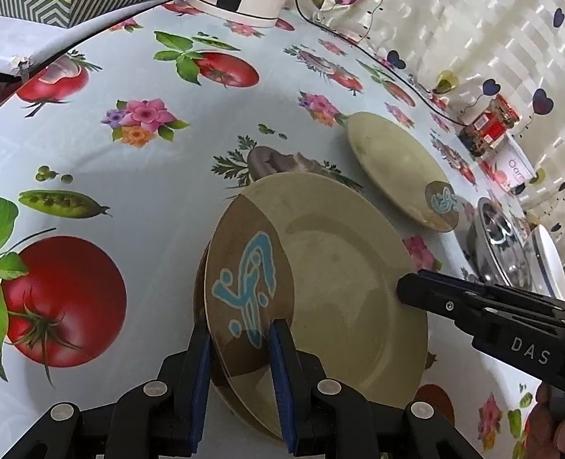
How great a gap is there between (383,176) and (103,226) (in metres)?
0.23

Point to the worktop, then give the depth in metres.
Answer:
(140, 195), 0.162 metres

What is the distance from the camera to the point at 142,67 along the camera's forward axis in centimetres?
22.3

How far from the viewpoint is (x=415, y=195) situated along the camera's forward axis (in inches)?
11.09

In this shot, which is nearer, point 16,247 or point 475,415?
point 16,247

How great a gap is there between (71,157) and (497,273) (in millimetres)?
368

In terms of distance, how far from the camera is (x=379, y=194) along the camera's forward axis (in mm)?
264

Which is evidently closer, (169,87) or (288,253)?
(288,253)

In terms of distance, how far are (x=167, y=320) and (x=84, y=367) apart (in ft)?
0.15

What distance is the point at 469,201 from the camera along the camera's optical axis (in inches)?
14.84

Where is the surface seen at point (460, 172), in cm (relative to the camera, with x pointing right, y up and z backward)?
(28.2, 9.2, -42.1)

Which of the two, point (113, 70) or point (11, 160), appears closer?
point (11, 160)

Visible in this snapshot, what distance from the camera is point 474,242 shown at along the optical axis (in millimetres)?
293

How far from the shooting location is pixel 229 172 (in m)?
0.20

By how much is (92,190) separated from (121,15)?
0.30 m

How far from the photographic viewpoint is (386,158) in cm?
29.4

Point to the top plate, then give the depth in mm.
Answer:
(320,286), 165 mm

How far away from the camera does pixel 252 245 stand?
14.0 centimetres

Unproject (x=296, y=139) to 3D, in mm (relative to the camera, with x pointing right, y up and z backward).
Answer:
(13, 75, -251)
